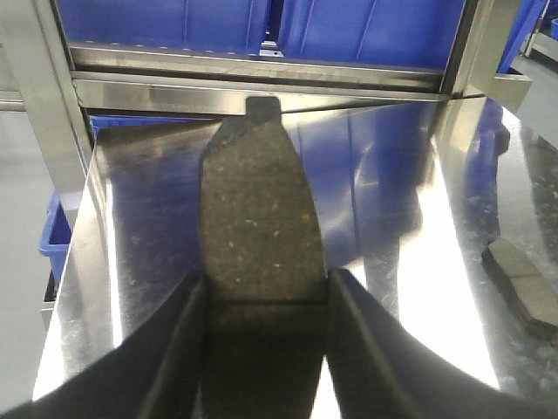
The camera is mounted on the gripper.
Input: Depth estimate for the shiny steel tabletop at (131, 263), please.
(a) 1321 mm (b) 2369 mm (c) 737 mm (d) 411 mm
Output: d
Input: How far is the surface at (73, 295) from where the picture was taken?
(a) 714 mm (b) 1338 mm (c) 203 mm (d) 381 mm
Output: d
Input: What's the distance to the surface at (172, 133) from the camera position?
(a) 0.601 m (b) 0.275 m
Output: a
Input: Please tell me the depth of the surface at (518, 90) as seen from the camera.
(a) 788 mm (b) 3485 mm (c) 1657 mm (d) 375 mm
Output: a
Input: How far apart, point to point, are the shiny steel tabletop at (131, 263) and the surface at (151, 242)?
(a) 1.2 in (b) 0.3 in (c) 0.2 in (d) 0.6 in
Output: a
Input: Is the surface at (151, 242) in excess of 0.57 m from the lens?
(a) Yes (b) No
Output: b
